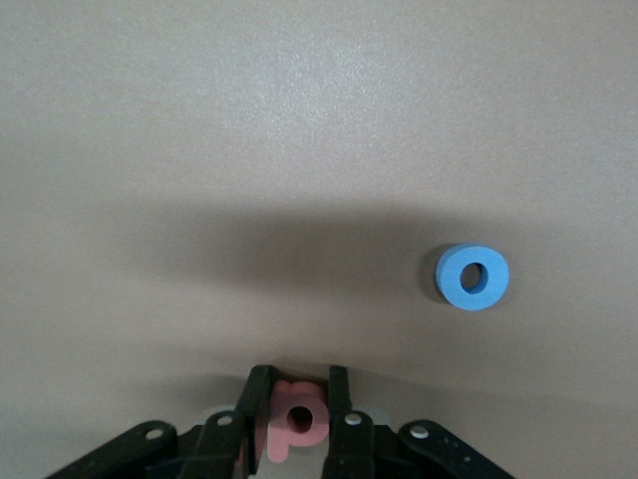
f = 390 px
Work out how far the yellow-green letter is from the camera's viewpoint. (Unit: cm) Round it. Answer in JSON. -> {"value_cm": null}
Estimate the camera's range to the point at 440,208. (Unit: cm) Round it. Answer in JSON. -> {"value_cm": 14}
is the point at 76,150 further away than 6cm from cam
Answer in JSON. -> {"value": true}
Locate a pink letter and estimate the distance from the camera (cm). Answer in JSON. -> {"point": [296, 424], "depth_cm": 15}
